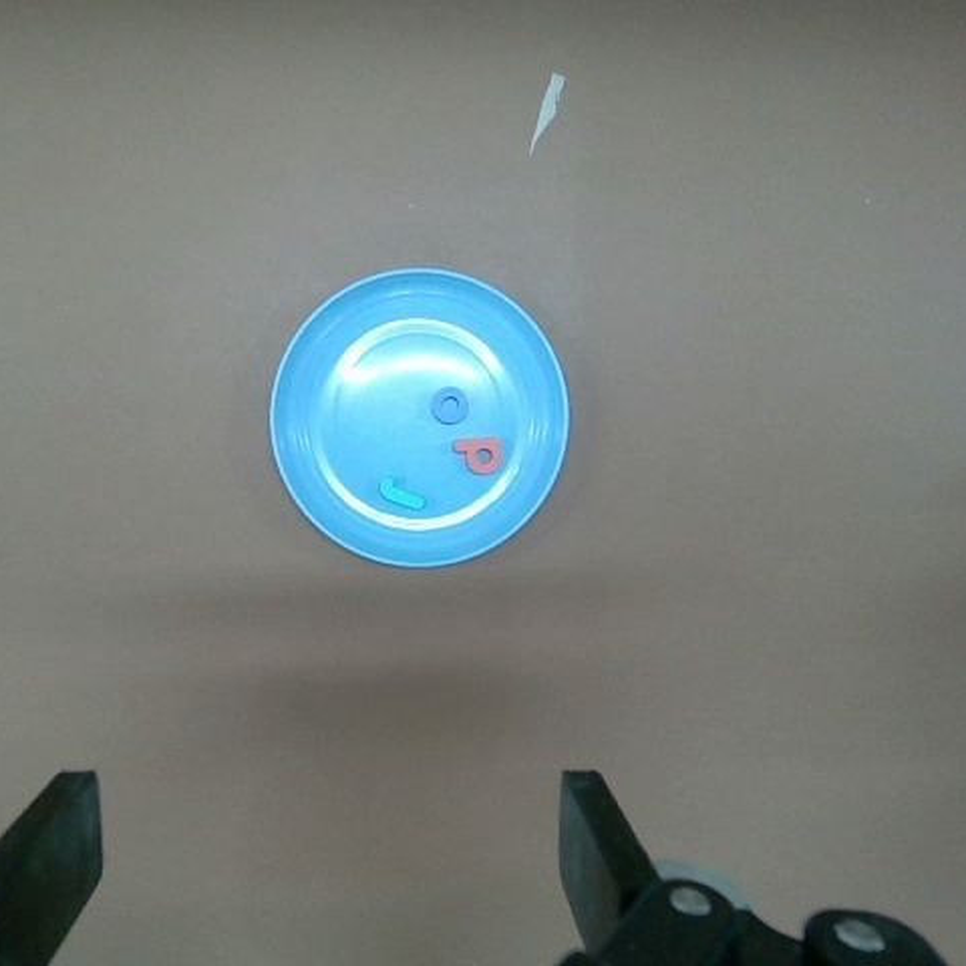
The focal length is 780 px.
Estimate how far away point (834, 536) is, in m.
0.543
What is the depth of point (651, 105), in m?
0.522
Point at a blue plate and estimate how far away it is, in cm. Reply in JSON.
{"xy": [419, 411], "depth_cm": 53.8}
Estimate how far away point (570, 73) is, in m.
0.521
